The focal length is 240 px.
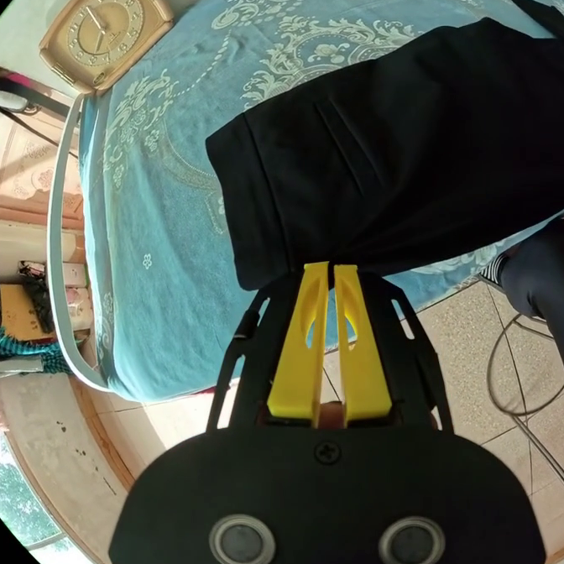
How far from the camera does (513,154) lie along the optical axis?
14.6 centimetres

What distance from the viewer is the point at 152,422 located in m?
1.538

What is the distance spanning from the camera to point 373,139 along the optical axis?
0.641ft

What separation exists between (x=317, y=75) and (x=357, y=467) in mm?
406

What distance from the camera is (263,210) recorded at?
239 millimetres

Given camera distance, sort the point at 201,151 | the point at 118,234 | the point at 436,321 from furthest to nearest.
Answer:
the point at 436,321, the point at 118,234, the point at 201,151

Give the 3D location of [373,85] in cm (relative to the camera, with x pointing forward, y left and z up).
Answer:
(20.3, -9.6, 23.1)

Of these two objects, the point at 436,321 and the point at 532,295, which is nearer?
the point at 532,295

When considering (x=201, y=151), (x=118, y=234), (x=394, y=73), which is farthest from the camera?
(x=118, y=234)

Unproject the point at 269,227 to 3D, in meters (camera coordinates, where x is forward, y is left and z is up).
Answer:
(0.237, 0.013, 0.055)

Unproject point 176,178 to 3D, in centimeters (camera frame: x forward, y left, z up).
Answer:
(35.6, 18.1, 16.8)

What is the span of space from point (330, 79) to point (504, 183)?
0.778 feet

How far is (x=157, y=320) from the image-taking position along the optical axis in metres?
0.368

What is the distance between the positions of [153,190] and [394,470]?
0.473m

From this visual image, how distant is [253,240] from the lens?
0.806 ft

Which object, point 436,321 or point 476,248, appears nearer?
point 476,248

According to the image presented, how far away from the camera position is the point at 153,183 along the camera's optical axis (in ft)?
1.250

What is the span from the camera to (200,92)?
35.2cm

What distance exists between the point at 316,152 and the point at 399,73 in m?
0.156

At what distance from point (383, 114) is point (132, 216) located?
45.1 centimetres

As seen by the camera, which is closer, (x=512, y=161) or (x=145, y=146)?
(x=512, y=161)

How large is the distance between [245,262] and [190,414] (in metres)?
1.515

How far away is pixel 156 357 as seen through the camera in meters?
0.377
